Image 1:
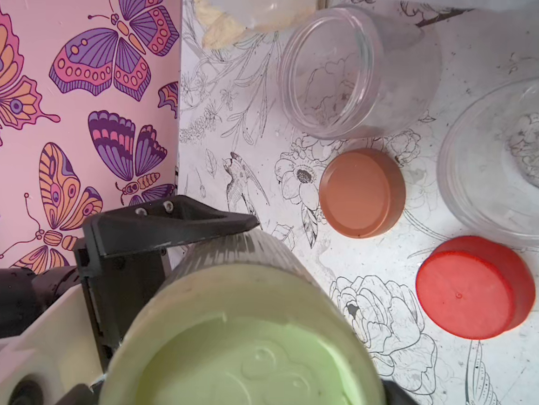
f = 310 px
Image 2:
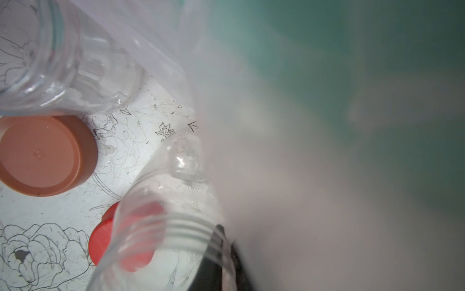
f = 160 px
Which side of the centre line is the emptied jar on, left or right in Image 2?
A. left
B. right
A
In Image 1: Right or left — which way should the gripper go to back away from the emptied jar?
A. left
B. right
A
